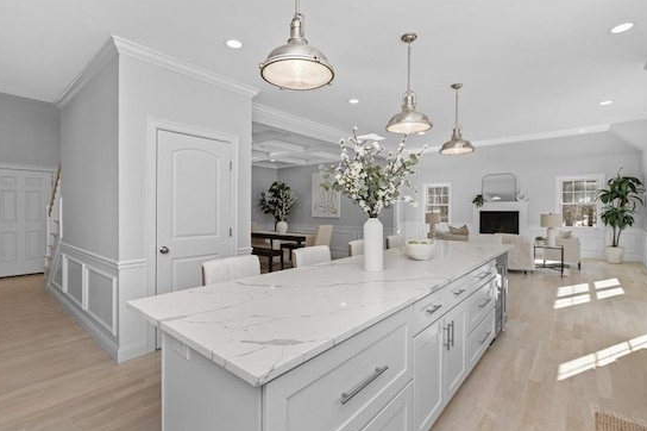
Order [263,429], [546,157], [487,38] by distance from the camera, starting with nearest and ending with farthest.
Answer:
1. [263,429]
2. [487,38]
3. [546,157]

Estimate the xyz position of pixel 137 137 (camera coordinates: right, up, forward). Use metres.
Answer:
(-1.66, 0.70, 3.04)

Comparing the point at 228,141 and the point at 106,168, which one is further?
the point at 228,141

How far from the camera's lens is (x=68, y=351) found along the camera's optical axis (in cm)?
315

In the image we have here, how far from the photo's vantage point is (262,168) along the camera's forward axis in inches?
416

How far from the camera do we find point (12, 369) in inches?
111

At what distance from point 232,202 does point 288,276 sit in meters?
1.97

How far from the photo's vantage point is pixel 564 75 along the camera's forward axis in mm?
3640

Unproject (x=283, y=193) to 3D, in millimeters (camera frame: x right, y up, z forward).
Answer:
(-1203, 684, 10309)

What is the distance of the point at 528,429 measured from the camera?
204 cm

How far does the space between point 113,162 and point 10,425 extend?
1.97 m

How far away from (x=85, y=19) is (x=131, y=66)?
457mm

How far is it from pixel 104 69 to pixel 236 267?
2.47 metres

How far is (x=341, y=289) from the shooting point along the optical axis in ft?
5.84

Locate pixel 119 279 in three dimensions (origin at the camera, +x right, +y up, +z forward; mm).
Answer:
(-1758, -543, 2991)

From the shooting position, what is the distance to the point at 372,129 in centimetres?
617

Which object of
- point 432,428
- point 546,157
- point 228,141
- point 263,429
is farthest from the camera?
point 546,157

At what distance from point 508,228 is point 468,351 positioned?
774cm

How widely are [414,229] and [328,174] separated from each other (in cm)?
893

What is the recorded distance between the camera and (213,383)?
115cm

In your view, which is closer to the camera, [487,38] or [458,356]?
[458,356]

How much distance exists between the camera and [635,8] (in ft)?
7.87

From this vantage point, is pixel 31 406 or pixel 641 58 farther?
pixel 641 58
